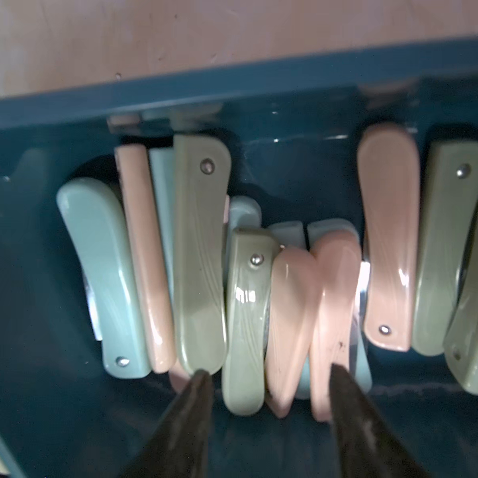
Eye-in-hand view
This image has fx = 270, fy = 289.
The camera sees the pink knife handle at (388, 155) at a depth of 10.5 cm.
Measured end to end, the pink knife handle at (388, 155) is approximately 9.6 cm.
